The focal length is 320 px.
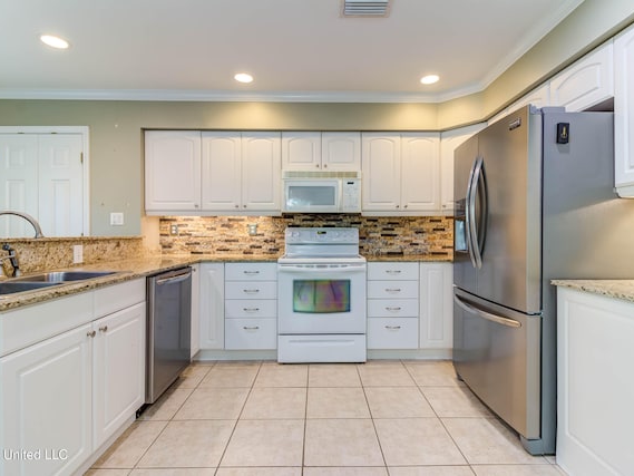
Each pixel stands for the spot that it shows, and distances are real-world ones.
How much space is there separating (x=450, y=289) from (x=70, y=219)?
139 inches

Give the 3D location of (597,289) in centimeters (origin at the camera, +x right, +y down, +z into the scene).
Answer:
(117, 21, 129)

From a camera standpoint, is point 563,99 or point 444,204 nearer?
point 563,99

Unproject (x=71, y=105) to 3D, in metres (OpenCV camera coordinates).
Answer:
(-2.26, -1.23, 3.03)

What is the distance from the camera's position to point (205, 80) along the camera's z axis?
2783 millimetres

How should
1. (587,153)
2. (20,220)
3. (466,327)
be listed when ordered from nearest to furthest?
(587,153) → (466,327) → (20,220)

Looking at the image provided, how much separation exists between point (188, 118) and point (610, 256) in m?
3.28

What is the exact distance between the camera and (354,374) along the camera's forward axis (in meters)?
2.58

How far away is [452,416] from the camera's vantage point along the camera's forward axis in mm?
1944

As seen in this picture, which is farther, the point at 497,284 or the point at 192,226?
the point at 192,226

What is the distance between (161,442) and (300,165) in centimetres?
234

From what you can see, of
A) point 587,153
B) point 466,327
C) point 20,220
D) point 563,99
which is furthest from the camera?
point 20,220

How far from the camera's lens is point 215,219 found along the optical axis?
341 centimetres

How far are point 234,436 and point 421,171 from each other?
262 cm

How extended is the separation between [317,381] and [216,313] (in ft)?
3.48

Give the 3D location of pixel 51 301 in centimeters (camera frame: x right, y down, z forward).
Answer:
(-104, 25, 129)

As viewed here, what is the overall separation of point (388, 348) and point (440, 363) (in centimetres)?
47

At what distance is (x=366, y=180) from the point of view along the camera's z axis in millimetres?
3067

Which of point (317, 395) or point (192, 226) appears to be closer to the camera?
point (317, 395)

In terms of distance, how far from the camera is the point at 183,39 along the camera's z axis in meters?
2.17

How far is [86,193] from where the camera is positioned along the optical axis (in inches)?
120

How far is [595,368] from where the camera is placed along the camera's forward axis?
1319mm

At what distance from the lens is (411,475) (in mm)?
1471
